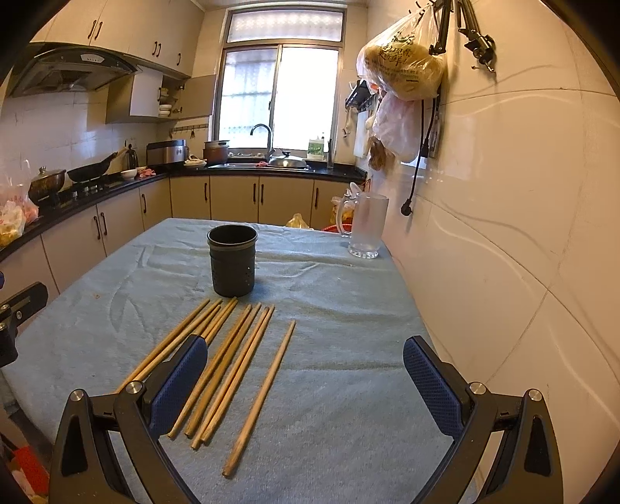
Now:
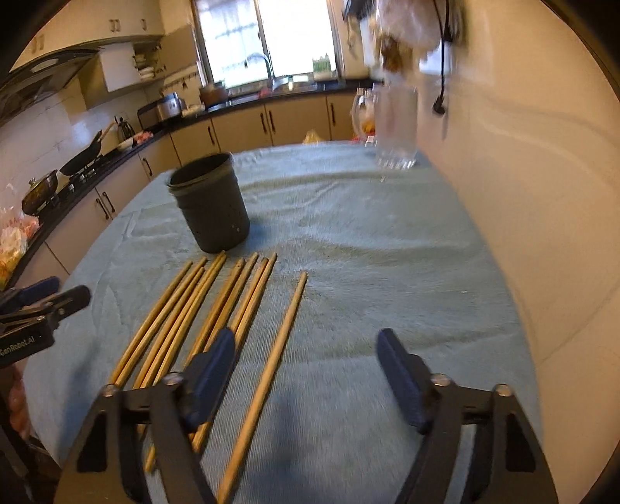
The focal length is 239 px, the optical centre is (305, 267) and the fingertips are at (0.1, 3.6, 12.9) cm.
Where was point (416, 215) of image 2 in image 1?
[371, 293]
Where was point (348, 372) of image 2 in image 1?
[322, 377]
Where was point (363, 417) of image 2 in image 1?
[331, 401]
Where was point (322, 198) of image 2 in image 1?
[306, 274]
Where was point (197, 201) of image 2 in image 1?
[227, 256]
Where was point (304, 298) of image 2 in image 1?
[293, 335]
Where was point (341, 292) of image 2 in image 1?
[317, 334]
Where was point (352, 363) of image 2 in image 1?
[323, 372]
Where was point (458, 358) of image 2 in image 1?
[391, 376]
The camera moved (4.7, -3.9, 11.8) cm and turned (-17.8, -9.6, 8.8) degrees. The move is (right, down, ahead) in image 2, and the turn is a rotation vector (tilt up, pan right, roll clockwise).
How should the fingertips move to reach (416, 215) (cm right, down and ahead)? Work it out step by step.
Same point in image 1: (371, 293)
Lens distortion: too large to triangulate
Depth by eye ≈ 28.5 cm
Right of the camera ≈ 14.7 cm
Down from the camera ≈ -6.8 cm
Offset = (right, down, depth) - fingertips = (14.7, -6.8, 28.5) - (0.1, 3.6, 12.9) = (14.6, -10.4, 15.6) cm
Would closing now pinch that exact spot? no
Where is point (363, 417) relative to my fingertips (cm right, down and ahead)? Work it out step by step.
Same point in image 1: (331, 401)
Lens distortion: noticeable, but triangulation still works here
With the camera's turn undone = (331, 401) rotated by (17.8, 9.6, -8.8) degrees = (381, 311)
Parallax in y = 311 - 417 = -106 px
Pixels from centre = 311 - 267 = 44 px
Depth = (focal length * move down - pixels from centre * move ahead) / parallax = (239 * (-3.9) - 44 * 11.8) / (-106) = (-932.1 - 519.2) / (-106) = -1451.3 / (-106) = 13.7 cm
Right of the camera ≈ 4.0 cm
Down from the camera ≈ 10.3 cm
Offset = (right, down, depth) - fingertips = (4.0, 10.3, 13.7) - (0.1, 3.6, 12.9) = (3.9, 6.7, 0.8) cm
Would closing now pinch that exact spot? no
